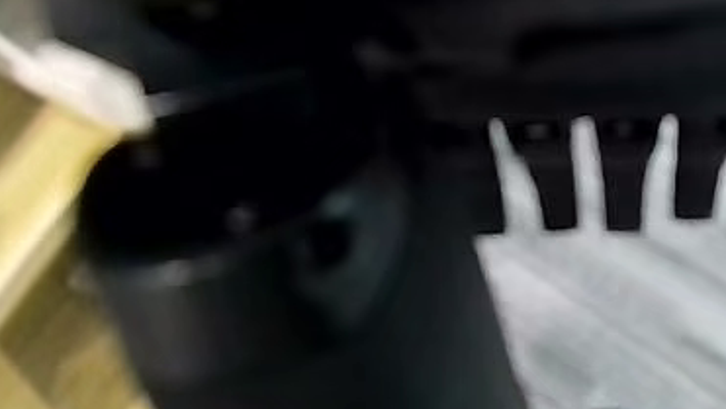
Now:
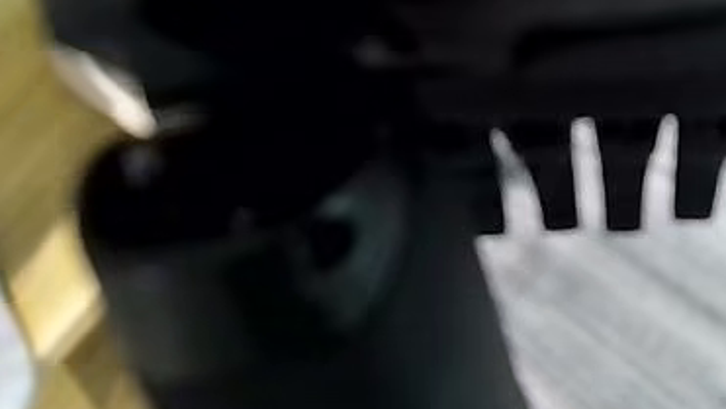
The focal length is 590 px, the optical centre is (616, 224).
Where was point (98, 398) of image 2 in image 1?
[43, 383]
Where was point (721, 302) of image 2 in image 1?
[677, 243]
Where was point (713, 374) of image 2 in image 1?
[672, 315]
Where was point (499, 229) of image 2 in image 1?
on the gripper
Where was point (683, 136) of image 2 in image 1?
on the gripper
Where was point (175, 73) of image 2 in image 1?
on the gripper
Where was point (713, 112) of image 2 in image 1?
on the gripper
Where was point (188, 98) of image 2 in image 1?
on the gripper
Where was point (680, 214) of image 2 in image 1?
on the gripper
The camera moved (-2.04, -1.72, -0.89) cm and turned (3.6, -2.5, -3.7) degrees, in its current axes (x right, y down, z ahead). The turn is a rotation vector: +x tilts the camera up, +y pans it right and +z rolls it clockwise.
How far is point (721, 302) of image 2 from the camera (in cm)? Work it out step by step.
In image 1: (677, 243)
Lens distortion: small
Corrected for the turn = (677, 243) rotated by (-3.6, 2.5, 3.7) degrees = (701, 285)
Disparity in x = 701 − 721 = -20 px
Pixels from centre = 701 − 616 = 85 px
Depth = (focal length × move right − pixels from centre × move ahead) / disparity = (590 × (-2.04) − 85 × (-0.89)) / (-20) = (-1203.6 − (-75.65)) / (-20) = -1127.95 / (-20) = 56.4 cm
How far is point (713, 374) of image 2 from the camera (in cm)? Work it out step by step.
In image 1: (672, 315)
Lens distortion: small
Corrected for the turn = (672, 315) rotated by (-3.6, 2.5, 3.7) degrees = (692, 358)
Disparity in x = 692 − 713 = -21 px
Pixels from centre = 692 − 616 = 76 px
Depth = (focal length × move right − pixels from centre × move ahead) / disparity = (590 × (-2.04) − 76 × (-0.89)) / (-21) = (-1203.6 − (-67.64)) / (-21) = -1135.96 / (-21) = 54.1 cm
